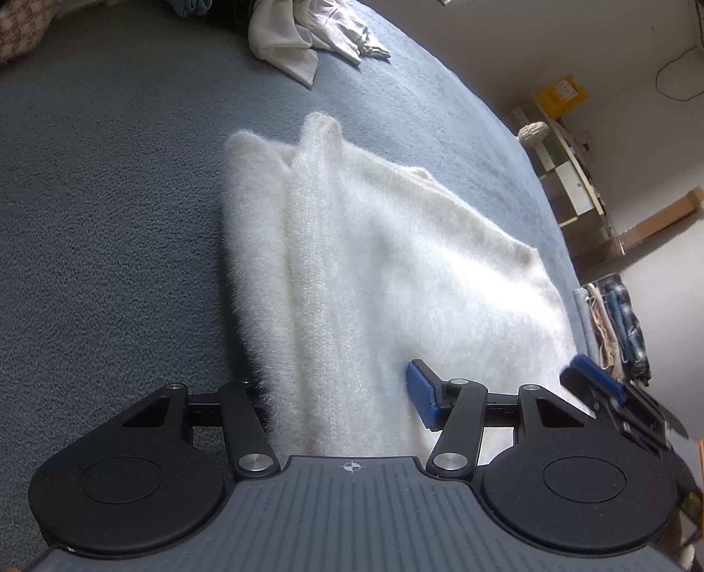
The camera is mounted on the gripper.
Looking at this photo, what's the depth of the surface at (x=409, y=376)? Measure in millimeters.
143 mm
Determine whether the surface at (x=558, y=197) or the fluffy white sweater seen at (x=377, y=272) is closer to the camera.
The fluffy white sweater seen at (x=377, y=272)
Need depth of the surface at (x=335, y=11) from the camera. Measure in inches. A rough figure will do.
14 in
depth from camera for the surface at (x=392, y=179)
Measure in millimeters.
228 mm
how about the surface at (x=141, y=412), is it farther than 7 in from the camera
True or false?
False
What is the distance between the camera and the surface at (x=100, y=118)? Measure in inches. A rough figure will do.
5 in
